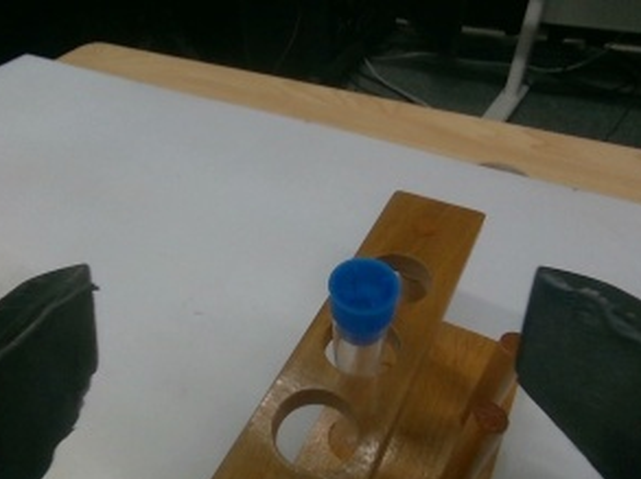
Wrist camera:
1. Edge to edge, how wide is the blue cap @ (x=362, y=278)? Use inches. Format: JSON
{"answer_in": 0.6}
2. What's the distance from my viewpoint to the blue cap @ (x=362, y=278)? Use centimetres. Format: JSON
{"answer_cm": 11.4}
